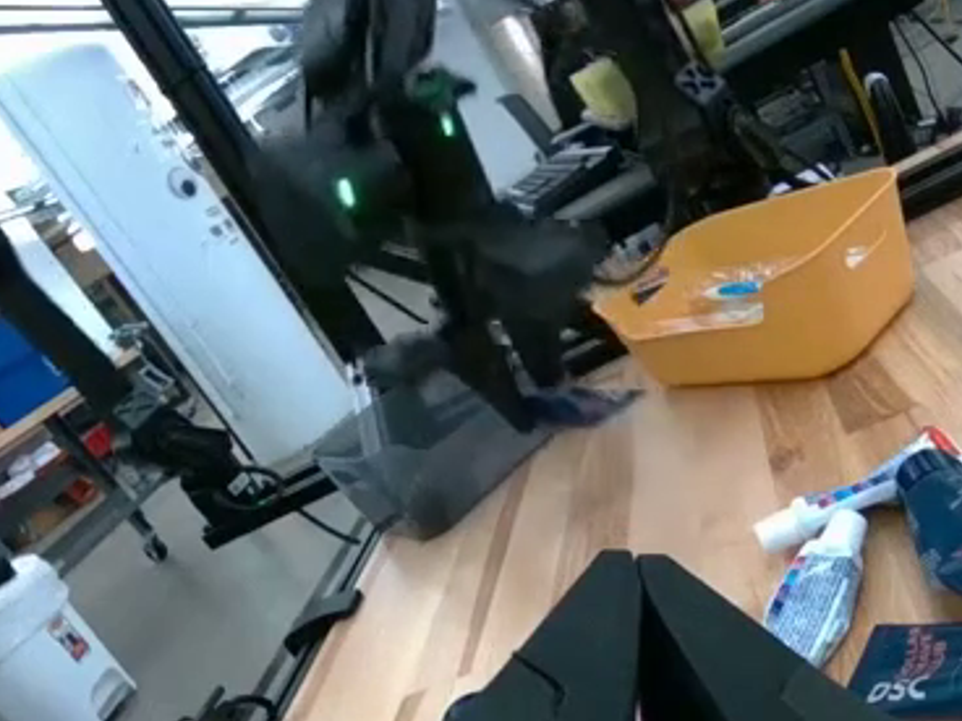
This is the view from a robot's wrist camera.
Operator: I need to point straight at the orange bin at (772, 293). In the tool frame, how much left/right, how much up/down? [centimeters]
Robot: right by 11.6 centimeters, down by 3.8 centimeters
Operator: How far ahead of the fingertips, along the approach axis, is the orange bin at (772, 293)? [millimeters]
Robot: about 403 millimeters
